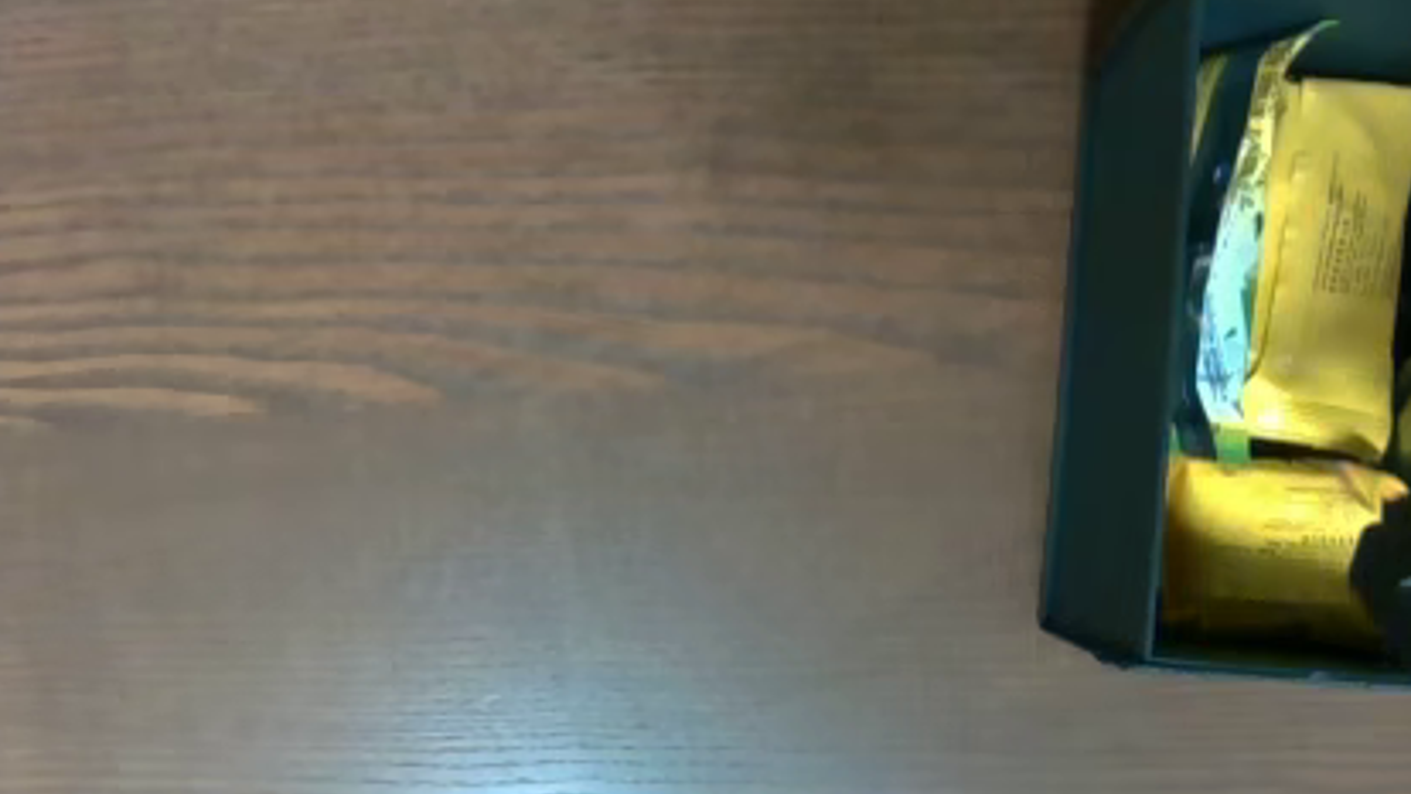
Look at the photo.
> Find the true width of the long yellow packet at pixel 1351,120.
About 0.038 m
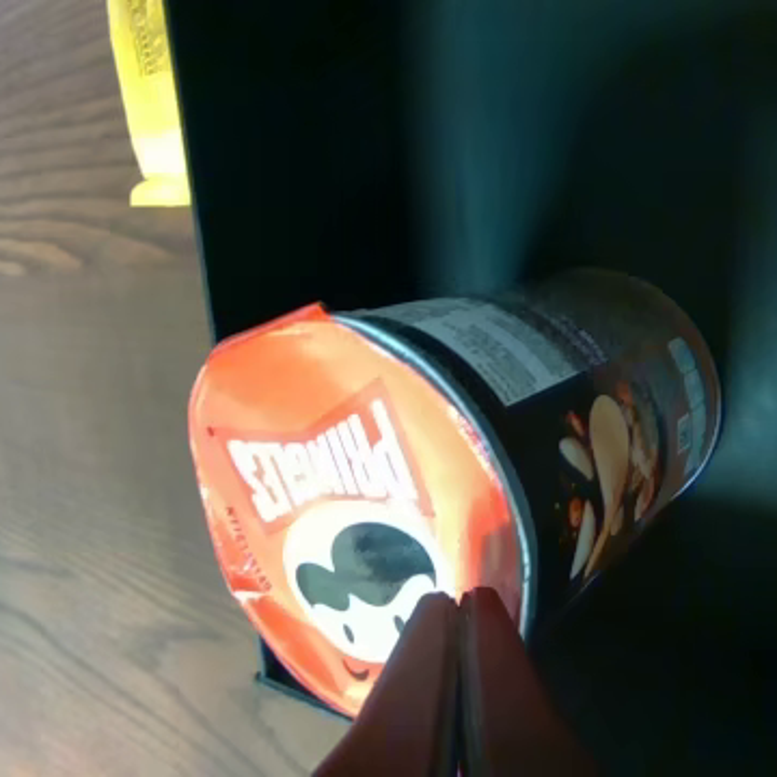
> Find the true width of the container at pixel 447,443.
About 0.052 m
